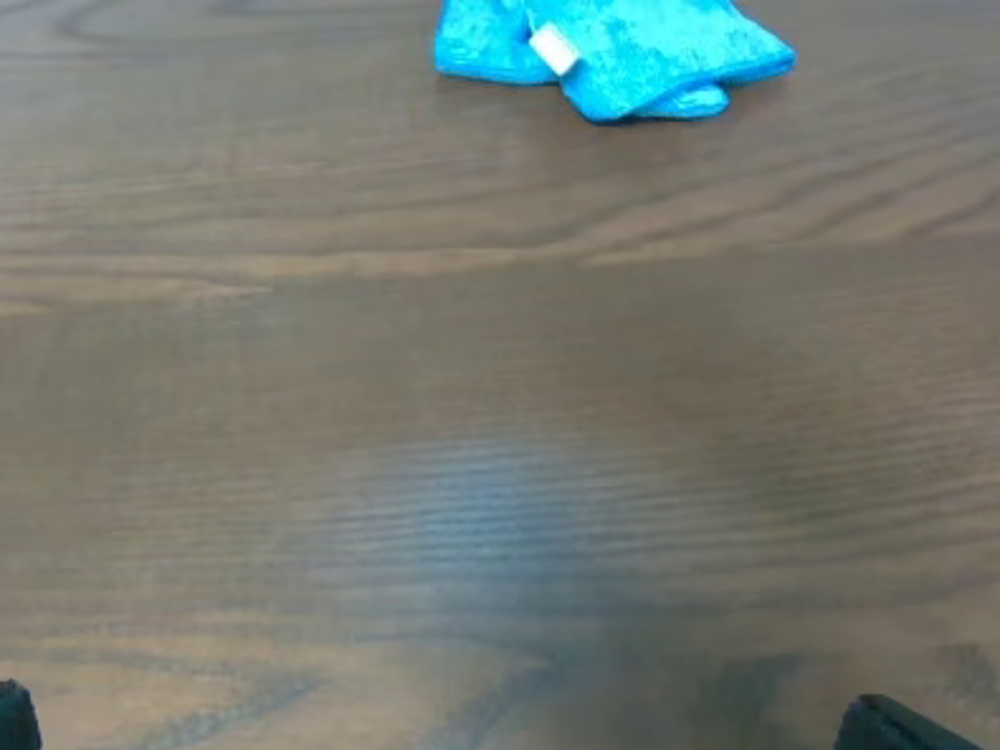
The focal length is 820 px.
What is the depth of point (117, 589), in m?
0.30
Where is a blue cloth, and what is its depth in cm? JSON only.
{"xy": [664, 49], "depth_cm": 38.8}
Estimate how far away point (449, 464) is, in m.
0.32
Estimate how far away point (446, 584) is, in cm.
29.3
